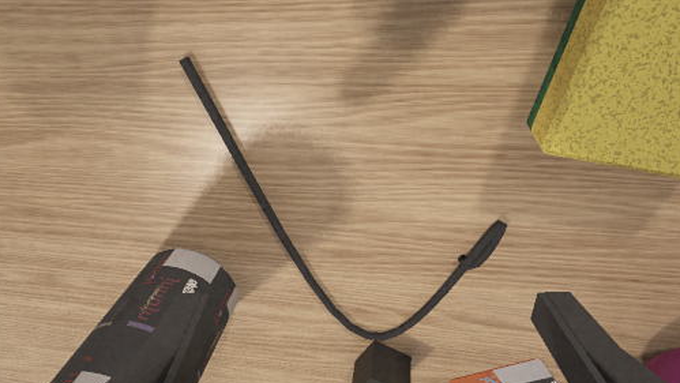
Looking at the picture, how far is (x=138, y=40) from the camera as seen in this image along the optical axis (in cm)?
16.2

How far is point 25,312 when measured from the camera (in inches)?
10.83

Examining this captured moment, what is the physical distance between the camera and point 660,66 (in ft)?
0.384

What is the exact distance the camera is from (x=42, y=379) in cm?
32.1

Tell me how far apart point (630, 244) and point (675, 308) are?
0.046 meters

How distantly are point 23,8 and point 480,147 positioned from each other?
7.47 inches

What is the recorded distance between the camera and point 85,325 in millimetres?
272

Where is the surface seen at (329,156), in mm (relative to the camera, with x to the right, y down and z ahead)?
(-5, -15, 176)

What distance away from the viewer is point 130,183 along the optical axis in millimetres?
201

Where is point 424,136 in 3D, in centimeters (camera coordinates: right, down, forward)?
(3.4, -2.2, 16.5)

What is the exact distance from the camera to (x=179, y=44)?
0.160 m

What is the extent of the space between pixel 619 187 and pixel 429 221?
0.245 ft

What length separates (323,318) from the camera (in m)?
0.231

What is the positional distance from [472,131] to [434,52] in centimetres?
3.4

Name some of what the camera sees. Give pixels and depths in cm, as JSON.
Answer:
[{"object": "can", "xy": [127, 340], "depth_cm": 16.4}, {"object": "cube", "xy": [382, 378], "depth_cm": 21.6}, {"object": "sponge", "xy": [664, 68], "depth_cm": 11.7}]
